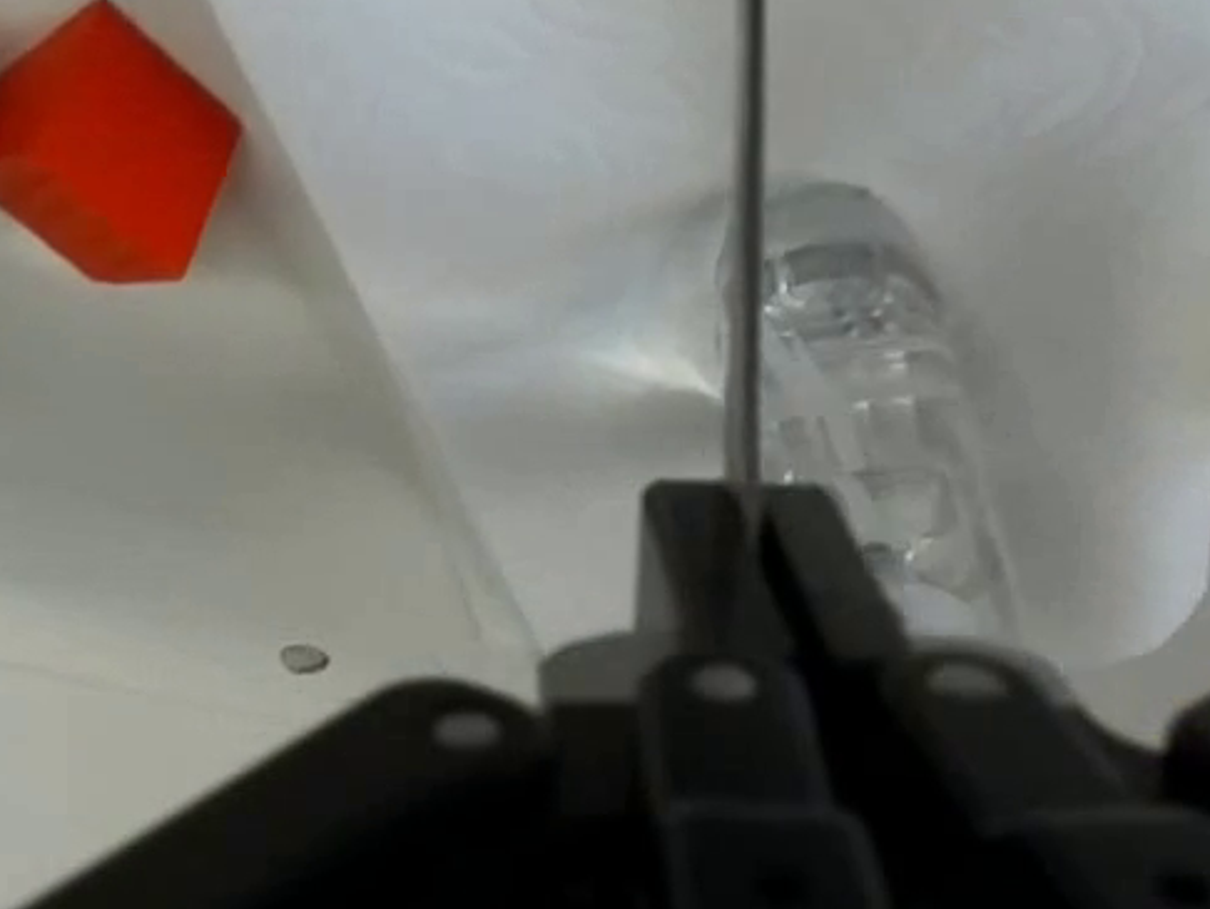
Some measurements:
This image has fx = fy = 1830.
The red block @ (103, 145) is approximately 5 cm in width.
